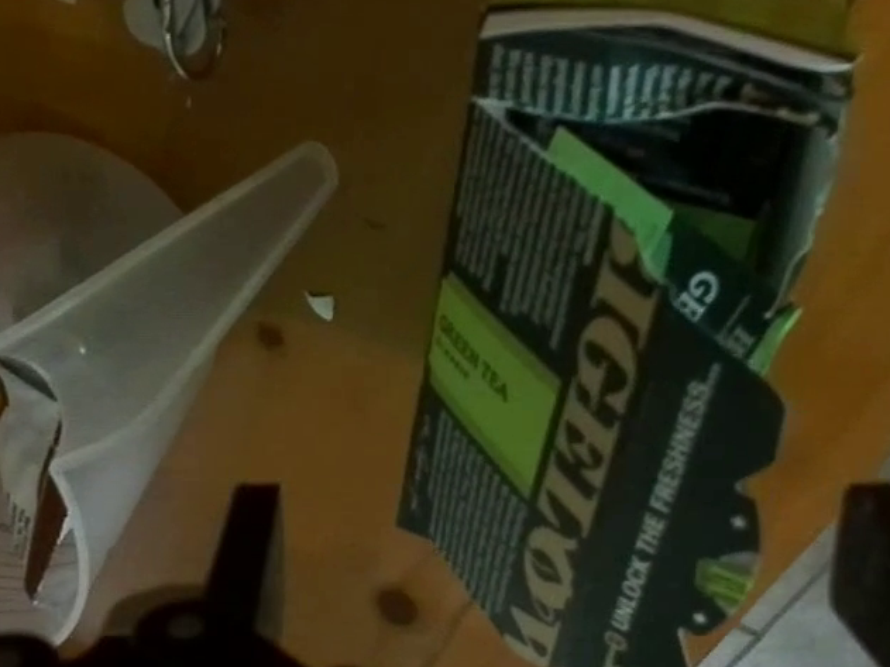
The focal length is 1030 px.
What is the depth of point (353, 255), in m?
0.33
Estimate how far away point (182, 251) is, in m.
0.25
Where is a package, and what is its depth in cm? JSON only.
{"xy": [662, 89], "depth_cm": 19.1}
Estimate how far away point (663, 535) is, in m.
0.18
